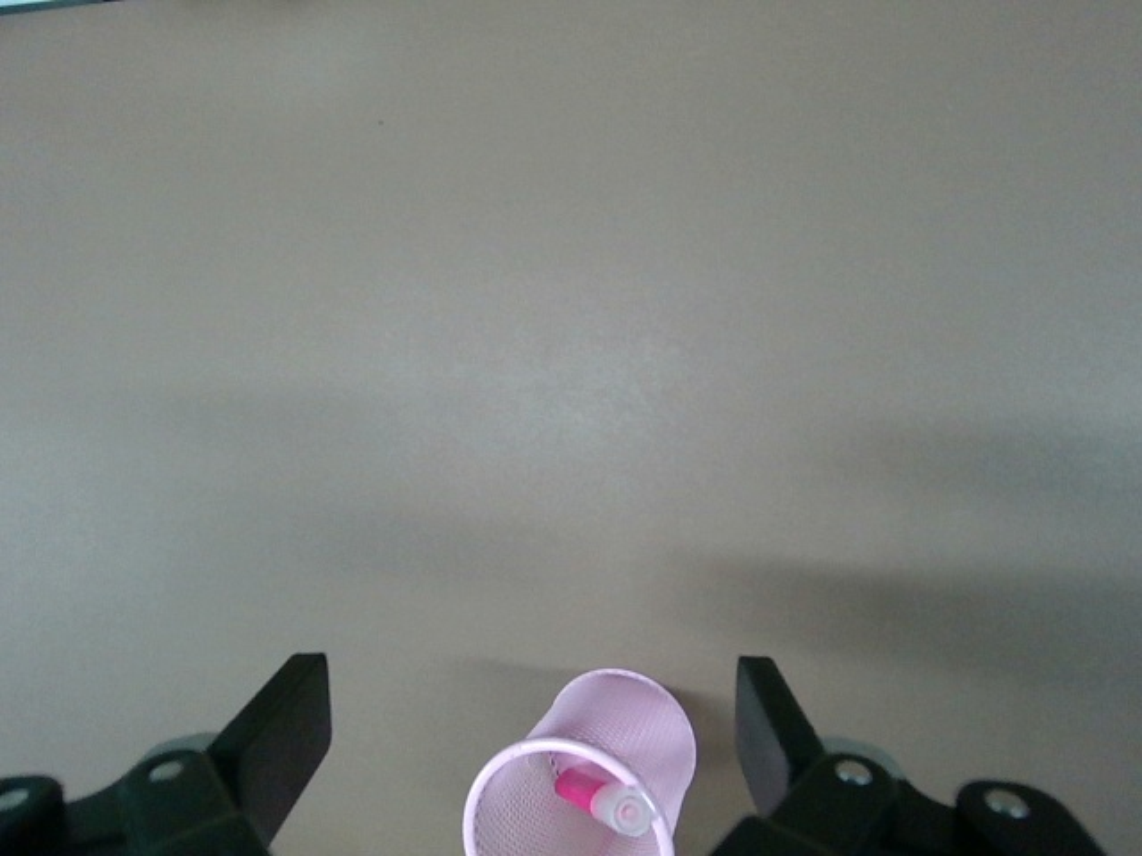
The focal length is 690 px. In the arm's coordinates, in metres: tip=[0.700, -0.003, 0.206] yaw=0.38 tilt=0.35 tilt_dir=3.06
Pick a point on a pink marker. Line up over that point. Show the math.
Pink marker: pixel (620, 806)
Where the gripper would land: (682, 578)
Error right in the image ≈ -0.018 m
Error up in the image ≈ -0.089 m
Image right, in the arm's axes = (cos(yaw), sin(yaw)) = (cos(0.38), sin(0.38)) = (0.929, 0.371)
Image up, in the arm's axes = (-sin(yaw), cos(yaw)) = (-0.371, 0.929)
Move = error right × image right + error up × image up = -0.018 × (0.929, 0.371) + (-0.089) × (-0.371, 0.929) = (0.016, -0.089) m
Target = tip + move = (0.700, -0.003) + (0.016, -0.089) = (0.716, -0.092) m
Distance to move = √(0.016² + (-0.089)²) = 0.090 m
Lined up already (within 0.02 m)? 0.090 ≥ 0.02, so no
